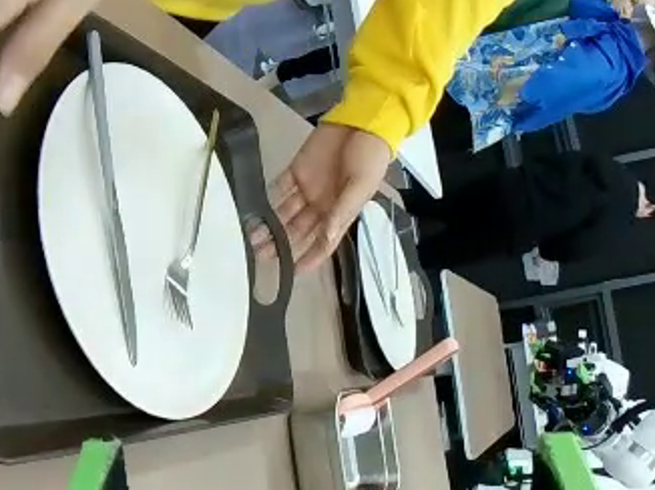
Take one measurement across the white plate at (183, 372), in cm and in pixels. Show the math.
Physical span ≈ 22.2 cm
Edges: (108, 122), (192, 416)
Span in pixels = √((192 − 108)² + (416 − 122)²) = 306 px
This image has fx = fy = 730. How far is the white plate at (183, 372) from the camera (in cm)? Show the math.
Distance from the camera = focal length × physical span ÷ span in pixels = 730 × 22.2 ÷ 306 = 53.0 cm
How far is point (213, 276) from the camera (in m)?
0.605
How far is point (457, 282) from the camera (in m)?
2.339
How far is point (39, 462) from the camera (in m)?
0.381
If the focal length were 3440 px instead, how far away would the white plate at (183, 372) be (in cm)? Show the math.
Distance from the camera = focal length × physical span ÷ span in pixels = 3440 × 22.2 ÷ 306 = 249.6 cm
